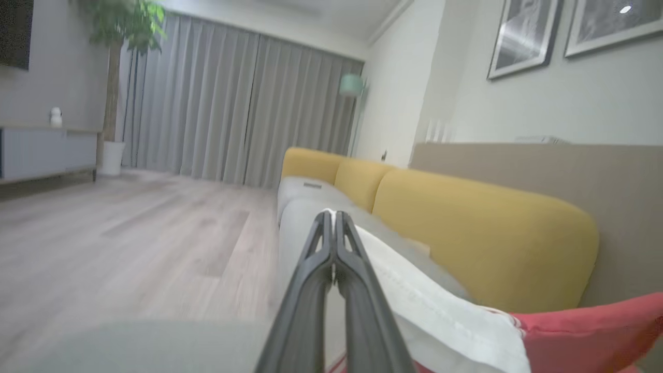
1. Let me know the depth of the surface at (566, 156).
Around 0.90 meters
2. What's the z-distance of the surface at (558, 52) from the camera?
Around 1.23 meters
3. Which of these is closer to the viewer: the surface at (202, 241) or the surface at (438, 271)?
The surface at (438, 271)
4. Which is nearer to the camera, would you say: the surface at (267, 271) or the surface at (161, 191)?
The surface at (267, 271)
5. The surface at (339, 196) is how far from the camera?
Around 2.01 meters
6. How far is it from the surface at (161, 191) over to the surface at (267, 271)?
Around 1.79 meters
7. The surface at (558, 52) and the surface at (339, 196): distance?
Around 1.54 meters
